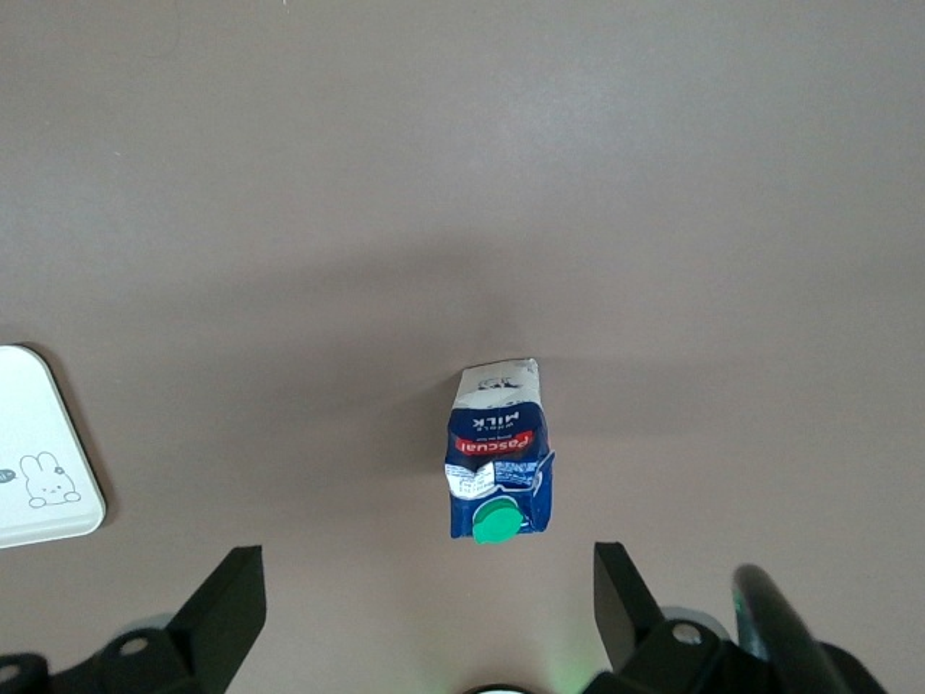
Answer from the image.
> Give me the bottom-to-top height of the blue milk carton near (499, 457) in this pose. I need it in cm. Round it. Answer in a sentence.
I'd say 20 centimetres.
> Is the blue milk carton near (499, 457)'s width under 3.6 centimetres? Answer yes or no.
no
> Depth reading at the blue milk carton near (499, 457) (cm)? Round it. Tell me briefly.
Depth: 37 centimetres.
